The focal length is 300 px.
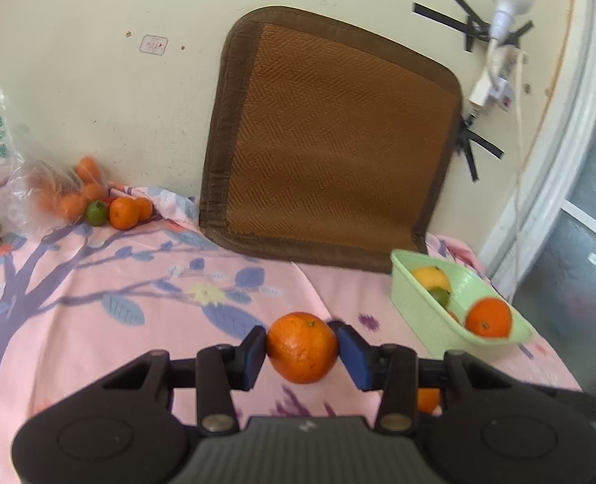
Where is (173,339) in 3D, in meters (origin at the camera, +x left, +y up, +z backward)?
(0.089, -0.068, -0.194)

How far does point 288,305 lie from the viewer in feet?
0.91

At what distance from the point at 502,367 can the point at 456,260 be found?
1.018 ft

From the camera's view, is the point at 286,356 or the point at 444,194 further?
the point at 444,194

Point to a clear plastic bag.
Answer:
(1, 179)

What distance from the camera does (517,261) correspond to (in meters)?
0.45

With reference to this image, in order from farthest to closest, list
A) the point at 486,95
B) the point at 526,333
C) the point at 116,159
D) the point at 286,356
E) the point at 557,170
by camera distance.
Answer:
1. the point at 557,170
2. the point at 486,95
3. the point at 116,159
4. the point at 526,333
5. the point at 286,356

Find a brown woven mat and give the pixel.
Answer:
(332, 138)

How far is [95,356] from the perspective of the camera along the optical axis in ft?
0.50

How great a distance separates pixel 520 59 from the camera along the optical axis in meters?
0.31

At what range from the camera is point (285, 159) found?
1.282ft

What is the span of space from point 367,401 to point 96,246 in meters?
0.28

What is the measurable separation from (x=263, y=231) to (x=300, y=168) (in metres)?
0.10

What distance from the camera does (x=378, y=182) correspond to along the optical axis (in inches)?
17.34

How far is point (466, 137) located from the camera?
45.7 cm

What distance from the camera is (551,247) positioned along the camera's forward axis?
0.48m

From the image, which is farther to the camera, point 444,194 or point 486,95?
point 444,194

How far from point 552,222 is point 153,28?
778 millimetres

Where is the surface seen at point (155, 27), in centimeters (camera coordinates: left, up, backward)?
(17.3, 26.3, -26.6)
